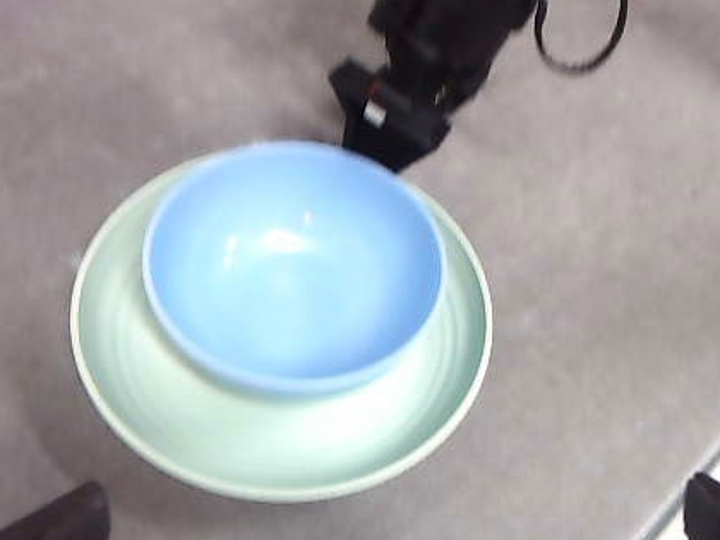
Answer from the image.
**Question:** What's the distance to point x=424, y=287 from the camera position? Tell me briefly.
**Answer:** Approximately 368 millimeters.

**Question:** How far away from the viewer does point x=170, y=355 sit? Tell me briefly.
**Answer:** Approximately 345 millimeters.

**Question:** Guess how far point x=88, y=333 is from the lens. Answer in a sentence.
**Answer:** It's 332 millimeters away.

